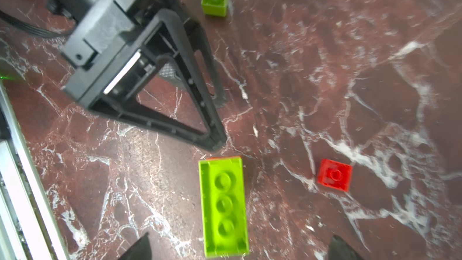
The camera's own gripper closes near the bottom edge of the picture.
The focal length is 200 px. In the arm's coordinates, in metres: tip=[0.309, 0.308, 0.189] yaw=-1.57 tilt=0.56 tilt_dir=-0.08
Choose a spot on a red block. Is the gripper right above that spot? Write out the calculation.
Red block: at (335, 172)
Spot straight below the gripper: (236, 212)
Offset right in the image: about 0.131 m
Offset up in the image: about 0.019 m
Image right, in the arm's axes = (cos(yaw), sin(yaw)) = (cos(-1.57), sin(-1.57)) = (0.001, -1.000)
Image up, in the arm's axes = (-sin(yaw), cos(yaw)) = (1.000, 0.001)
Move = offset right * image right + offset up * image up = 0.131 * (0.001, -1.000) + 0.019 * (1.000, 0.001) = (0.019, -0.131) m
Goal = tip + move = (0.309, 0.308) + (0.019, -0.131) = (0.328, 0.177) m
Length of the move = sqrt(0.019^2 + (-0.131)^2) = 0.132 m
Lined up (within 0.02 m)? 0.132 >= 0.02, so no
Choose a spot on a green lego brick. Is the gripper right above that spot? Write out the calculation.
Green lego brick: at (221, 172)
Spot straight below the gripper: (236, 212)
Offset right in the image: about -0.012 m
Offset up in the image: about 0.028 m
Image right, in the arm's axes = (cos(yaw), sin(yaw)) = (cos(-1.57), sin(-1.57)) = (0.001, -1.000)
Image up, in the arm's axes = (-sin(yaw), cos(yaw)) = (1.000, 0.001)
Move = offset right * image right + offset up * image up = -0.012 * (0.001, -1.000) + 0.028 * (1.000, 0.001) = (0.028, 0.012) m
Goal = tip + move = (0.309, 0.308) + (0.028, 0.012) = (0.337, 0.320) m
Length of the move = sqrt(0.028^2 + 0.012^2) = 0.030 m
Lined up (within 0.02 m)? 0.030 >= 0.02, so no
